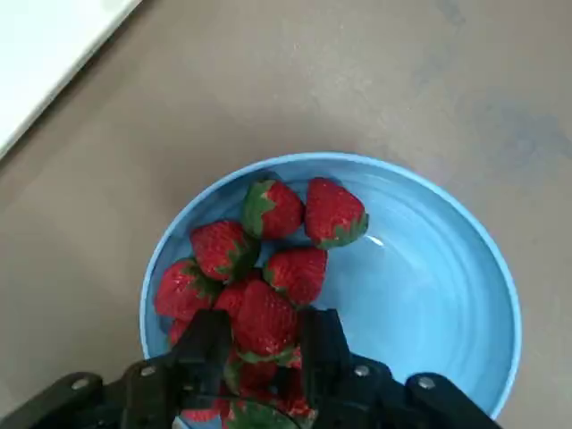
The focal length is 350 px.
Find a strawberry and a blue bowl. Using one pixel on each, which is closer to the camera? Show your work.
Strawberry: pixel (336, 216), depth ≈ 16.1 cm
Blue bowl: pixel (422, 290), depth ≈ 19.1 cm
Compare the depths: 16.1 < 19.1
Answer: strawberry
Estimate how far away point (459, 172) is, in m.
0.18
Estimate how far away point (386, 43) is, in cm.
17.1
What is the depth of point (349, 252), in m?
0.19
